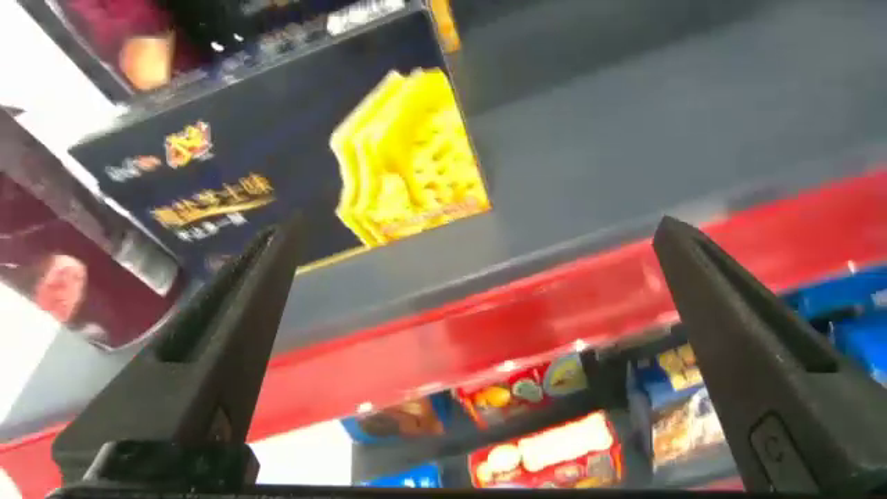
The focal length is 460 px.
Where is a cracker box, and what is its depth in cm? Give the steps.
Pixel: (501, 399)
Opposite edges: (466, 408), (584, 373)
Size in the image = sqrt((584 - 466)^2 + (408 - 373)^2) = 123 px
Actual size ≈ 14.1 cm
Depth = focal length * actual size / size in the image = 460 * 14.1 / 123 = 52.7 cm
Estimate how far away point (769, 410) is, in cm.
7.9
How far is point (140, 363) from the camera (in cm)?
7.6
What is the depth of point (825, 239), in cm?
19.8
